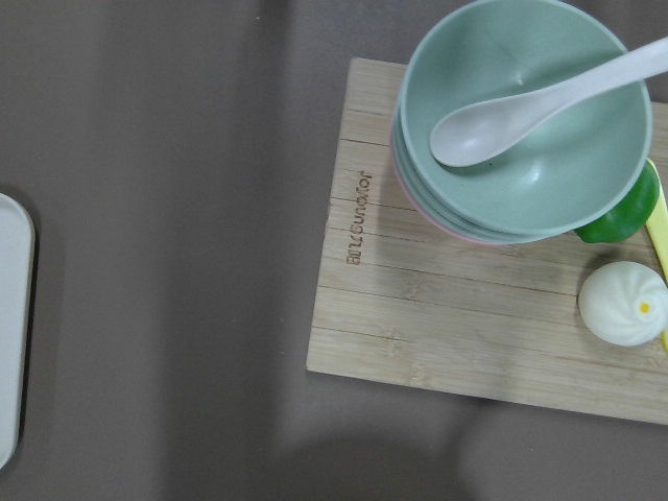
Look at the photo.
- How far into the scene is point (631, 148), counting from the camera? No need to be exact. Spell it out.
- ten inches
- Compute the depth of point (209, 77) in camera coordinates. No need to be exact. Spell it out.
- fifteen inches
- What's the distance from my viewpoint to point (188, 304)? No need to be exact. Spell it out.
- fifteen inches
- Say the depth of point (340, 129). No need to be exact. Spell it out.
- fourteen inches
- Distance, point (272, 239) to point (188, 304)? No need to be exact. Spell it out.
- three inches
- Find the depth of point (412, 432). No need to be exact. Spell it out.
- fifteen inches
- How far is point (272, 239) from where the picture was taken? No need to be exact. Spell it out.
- fifteen inches
